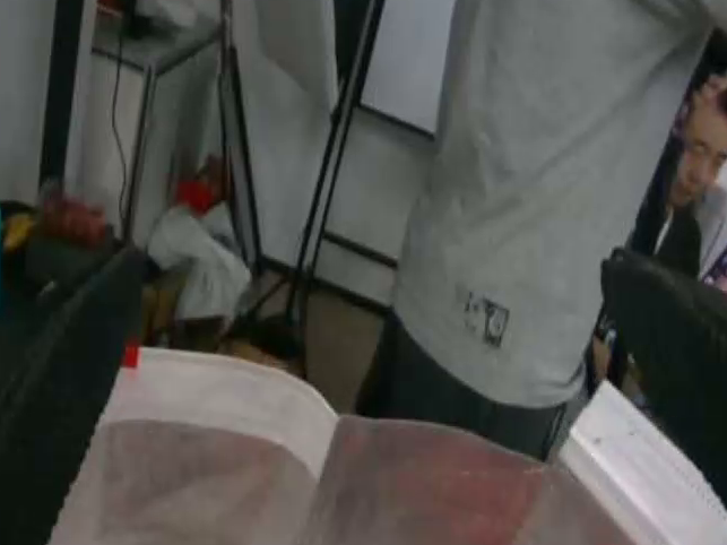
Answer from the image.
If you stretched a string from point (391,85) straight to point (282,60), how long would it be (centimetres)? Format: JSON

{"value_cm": 73.6}

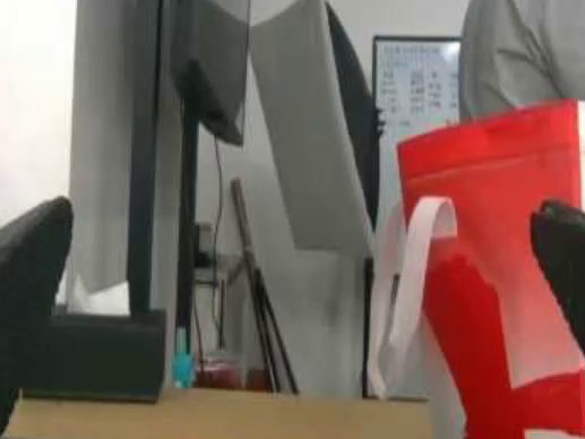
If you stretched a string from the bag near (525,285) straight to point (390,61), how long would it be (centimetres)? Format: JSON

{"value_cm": 239.6}

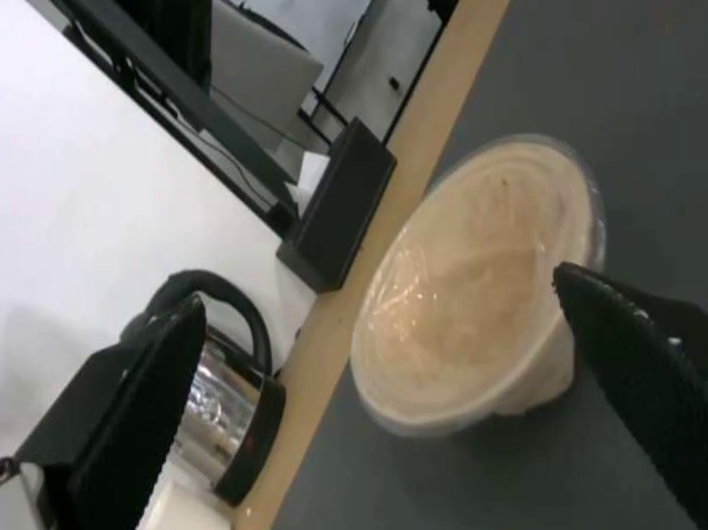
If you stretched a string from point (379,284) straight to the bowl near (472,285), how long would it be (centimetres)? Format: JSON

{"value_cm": 7.4}

